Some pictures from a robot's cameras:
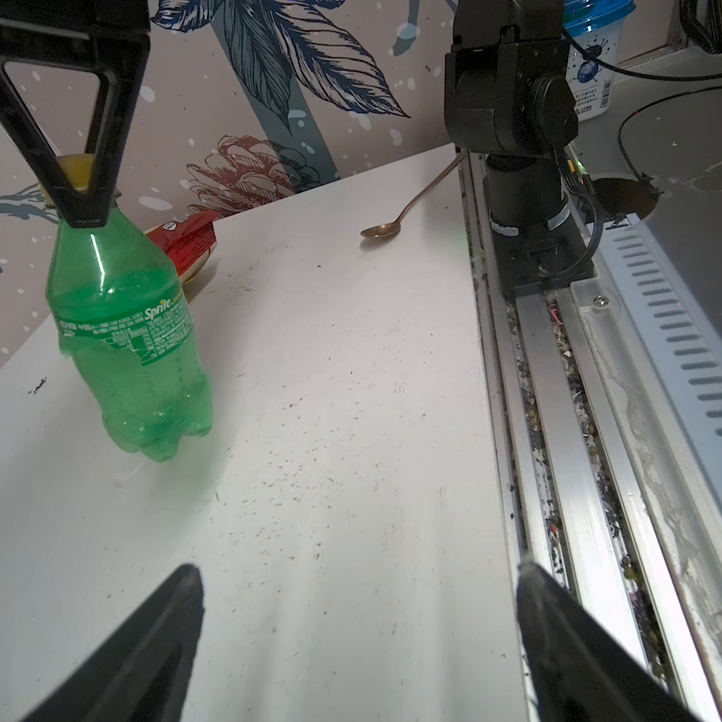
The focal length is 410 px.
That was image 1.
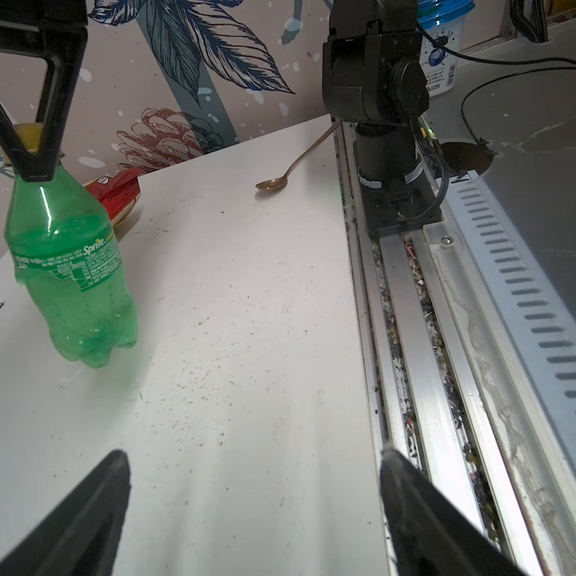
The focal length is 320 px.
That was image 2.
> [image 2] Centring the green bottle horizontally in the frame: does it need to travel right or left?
right
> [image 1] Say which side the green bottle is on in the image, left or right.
left
